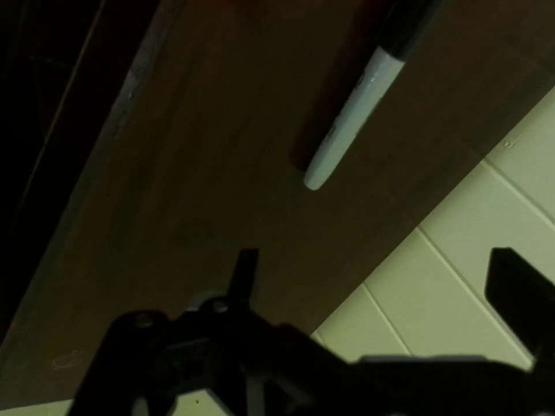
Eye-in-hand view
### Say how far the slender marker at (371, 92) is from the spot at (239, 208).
0.101 m.

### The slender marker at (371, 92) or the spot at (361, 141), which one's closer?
The slender marker at (371, 92).

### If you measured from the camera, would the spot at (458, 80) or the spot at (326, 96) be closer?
The spot at (326, 96).

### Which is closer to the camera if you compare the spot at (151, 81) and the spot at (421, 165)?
The spot at (151, 81).

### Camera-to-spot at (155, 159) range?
0.203 m.

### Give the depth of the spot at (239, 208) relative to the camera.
0.253 m.

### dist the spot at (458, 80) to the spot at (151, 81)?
0.183 m.

